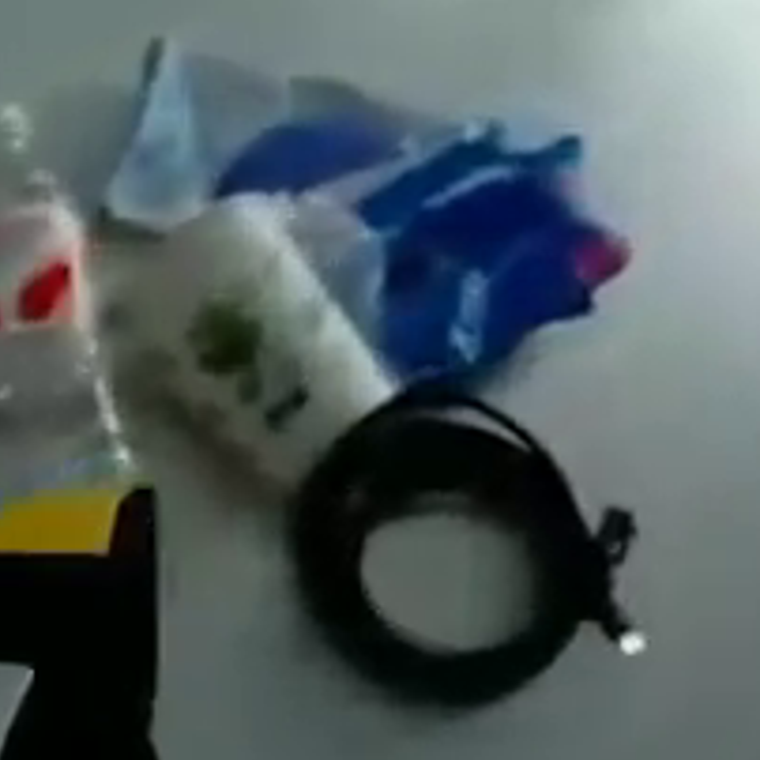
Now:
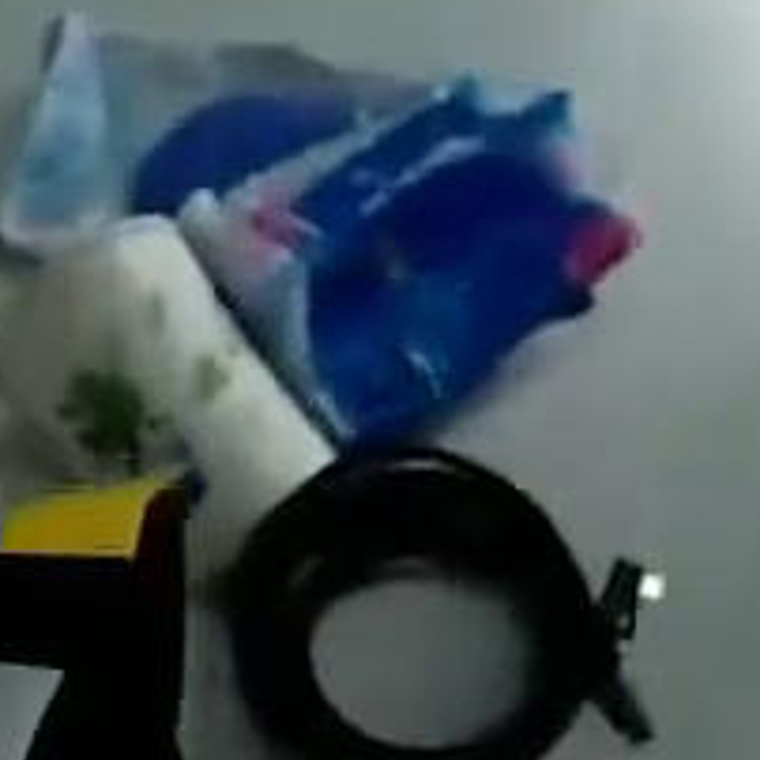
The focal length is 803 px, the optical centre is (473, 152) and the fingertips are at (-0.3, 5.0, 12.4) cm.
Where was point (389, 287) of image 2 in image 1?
[434, 276]
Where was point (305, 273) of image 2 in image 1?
[380, 255]
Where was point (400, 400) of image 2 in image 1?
[441, 364]
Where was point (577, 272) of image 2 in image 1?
[584, 279]
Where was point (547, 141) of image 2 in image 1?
[559, 174]
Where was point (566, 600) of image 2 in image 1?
[569, 535]
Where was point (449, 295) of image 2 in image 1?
[480, 287]
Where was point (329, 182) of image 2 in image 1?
[385, 192]
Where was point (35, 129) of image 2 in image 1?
[142, 129]
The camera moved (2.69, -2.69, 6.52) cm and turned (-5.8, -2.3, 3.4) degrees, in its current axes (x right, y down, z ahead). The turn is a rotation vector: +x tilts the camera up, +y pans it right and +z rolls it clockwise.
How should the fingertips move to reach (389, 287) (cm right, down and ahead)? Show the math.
Same point in image 1: (434, 276)
Lens distortion: small
Without the rotation = (434, 276) rotated by (5.8, 2.3, -3.4) degrees = (471, 195)
Parallax in y = 195 − 287 = -92 px
Pixels from centre = 195 − 152 = 43 px
Depth = (focal length × move down − pixels from centre × move ahead) / parallax = (803 × (-2.69) − 43 × 6.52) / (-92) = (-2160.07 − 280.36) / (-92) = -2440.43 / (-92) = 26.5 cm
Right of the camera = (x − centre x) × depth / focal length = (389 − 473) × 26.5 / 803 = -2.8 cm
Down from the camera = (y − centre y) × depth / focal length = (287 − 152) × 26.5 / 803 = 4.5 cm
Offset = (right, down, depth) − fingertips = (-2.8, 4.5, 26.5) − (-0.3, 5.0, 12.4) = (-2.5, -0.5, 14.1) cm
Between the fingers? no
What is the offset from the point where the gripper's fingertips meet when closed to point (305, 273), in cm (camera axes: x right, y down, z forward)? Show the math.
Same point in image 1: (380, 255)
Lens distortion: small
Without the rotation = (380, 255) rotated by (5.8, 2.3, -3.4) degrees = (417, 177)
Parallax in x = 417 − 305 = 112 px
Pixels from centre = 417 − 473 = -56 px
Depth = (focal length × move right − pixels from centre × move ahead) / parallax = (803 × 2.69 − (-56) × 6.52) / 112 = (2160.07 − (-365.12)) / 112 = 2525.19 / 112 = 22.5 cm
Right of the camera = (x − centre x) × depth / focal length = (305 − 473) × 22.5 / 803 = -4.7 cm
Down from the camera = (y − centre y) × depth / focal length = (273 − 152) × 22.5 / 803 = 3.4 cm
Offset = (right, down, depth) − fingertips = (-4.7, 3.4, 22.5) − (-0.3, 5.0, 12.4) = (-4.4, -1.6, 10.1) cm
Between the fingers? no
